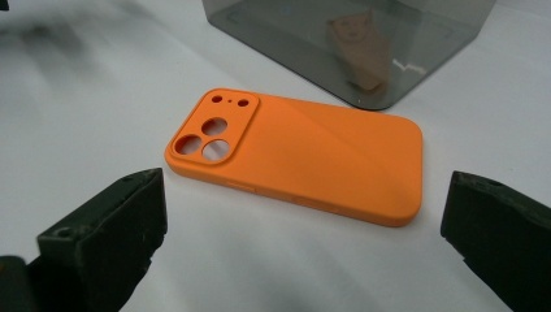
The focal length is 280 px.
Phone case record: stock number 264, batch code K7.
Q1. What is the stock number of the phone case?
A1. The phone case's stock number is 264.

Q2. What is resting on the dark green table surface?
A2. The surface is white, not dark green; a phone case rests on it.

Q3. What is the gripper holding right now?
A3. Nothing; its jaws are open.

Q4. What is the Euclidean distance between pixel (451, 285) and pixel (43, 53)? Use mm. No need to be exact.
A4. Approx. 394 millimetres.

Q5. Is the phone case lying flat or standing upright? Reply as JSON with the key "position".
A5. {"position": "lying flat"}

